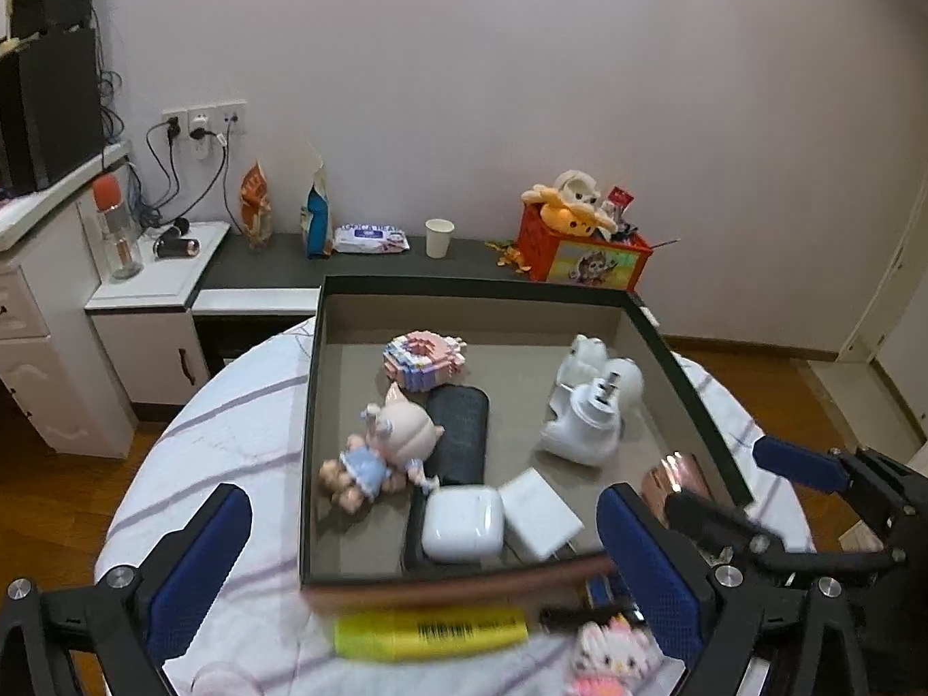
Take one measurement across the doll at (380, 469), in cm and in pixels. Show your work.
Physical size ≈ 7.3 cm
Edge pixels: (345, 510), (428, 416)
Size in pixels = √((428 − 345)² + (510 − 416)²) = 125 px
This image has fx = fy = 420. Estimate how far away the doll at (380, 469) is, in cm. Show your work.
Distance from the camera = focal length × physical size / size in pixels = 420 × 7.3 / 125 = 24.5 cm
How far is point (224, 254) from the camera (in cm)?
100.8
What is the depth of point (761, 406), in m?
1.436
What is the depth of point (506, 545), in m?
0.231
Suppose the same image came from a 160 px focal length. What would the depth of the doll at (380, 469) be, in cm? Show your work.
Distance from the camera = focal length × physical size / size in pixels = 160 × 7.3 / 125 = 9.3 cm
